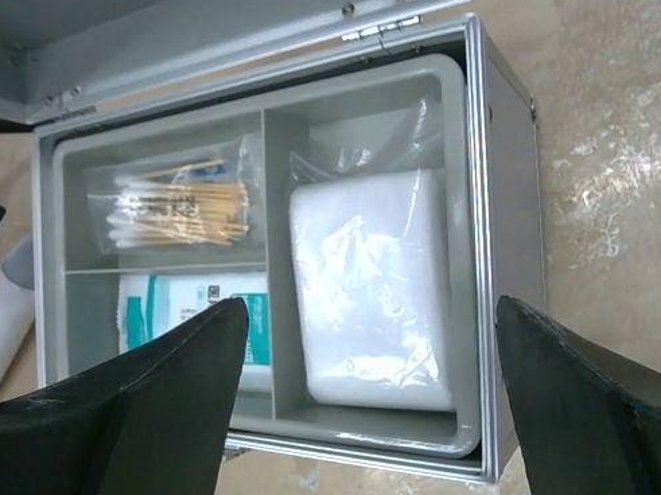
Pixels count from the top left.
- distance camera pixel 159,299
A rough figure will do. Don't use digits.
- Two hundred ninety-seven millimetres.
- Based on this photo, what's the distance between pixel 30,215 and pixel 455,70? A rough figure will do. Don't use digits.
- Four hundred sixty-eight millimetres.
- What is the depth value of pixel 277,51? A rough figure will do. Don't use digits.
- Two hundred eighteen millimetres.
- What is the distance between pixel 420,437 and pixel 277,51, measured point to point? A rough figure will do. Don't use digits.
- One hundred sixty-one millimetres.
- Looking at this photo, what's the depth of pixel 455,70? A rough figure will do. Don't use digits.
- One hundred eighty-three millimetres.
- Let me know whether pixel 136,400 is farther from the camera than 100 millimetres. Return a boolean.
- False
